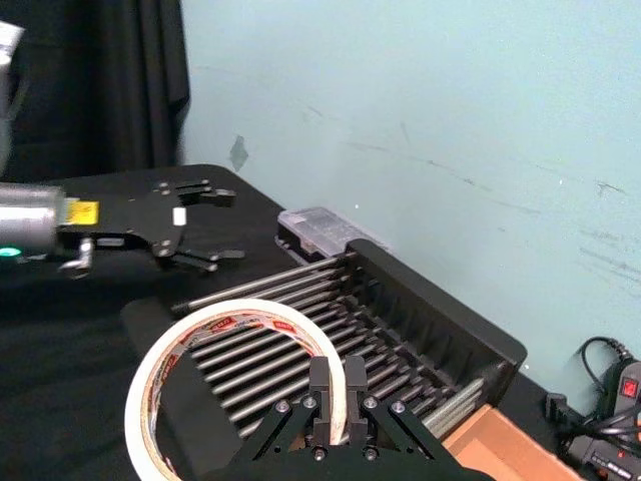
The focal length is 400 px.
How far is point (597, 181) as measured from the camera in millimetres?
341

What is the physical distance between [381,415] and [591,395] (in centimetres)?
34.5

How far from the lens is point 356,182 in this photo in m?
0.57

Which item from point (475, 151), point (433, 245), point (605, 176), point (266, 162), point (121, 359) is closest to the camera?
point (605, 176)

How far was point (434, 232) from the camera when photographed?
19.17 inches

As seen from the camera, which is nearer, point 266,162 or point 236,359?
point 236,359

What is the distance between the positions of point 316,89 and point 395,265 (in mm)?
320

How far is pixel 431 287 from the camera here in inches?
15.77

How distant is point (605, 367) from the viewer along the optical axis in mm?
367

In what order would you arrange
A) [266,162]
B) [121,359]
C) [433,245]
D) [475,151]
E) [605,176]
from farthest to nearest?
[266,162] > [433,245] > [475,151] > [121,359] > [605,176]

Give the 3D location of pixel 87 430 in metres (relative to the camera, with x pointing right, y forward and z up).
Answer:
(-0.187, 0.310, -0.146)

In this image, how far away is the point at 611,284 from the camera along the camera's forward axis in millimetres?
349

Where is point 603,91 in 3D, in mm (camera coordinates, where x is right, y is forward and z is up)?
(234, 326, 129)

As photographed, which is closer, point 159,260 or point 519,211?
point 159,260

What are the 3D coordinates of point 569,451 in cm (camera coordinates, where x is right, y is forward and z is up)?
(21.2, 33.6, -17.6)

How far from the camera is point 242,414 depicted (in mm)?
329

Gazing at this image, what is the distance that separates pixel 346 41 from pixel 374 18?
0.05 meters

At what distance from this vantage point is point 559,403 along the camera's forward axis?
0.37 meters

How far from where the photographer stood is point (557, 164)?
0.36m

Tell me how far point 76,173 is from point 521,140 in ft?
3.42

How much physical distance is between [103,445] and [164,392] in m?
0.10

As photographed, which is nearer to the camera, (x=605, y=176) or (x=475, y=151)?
(x=605, y=176)

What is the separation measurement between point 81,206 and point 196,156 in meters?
0.69
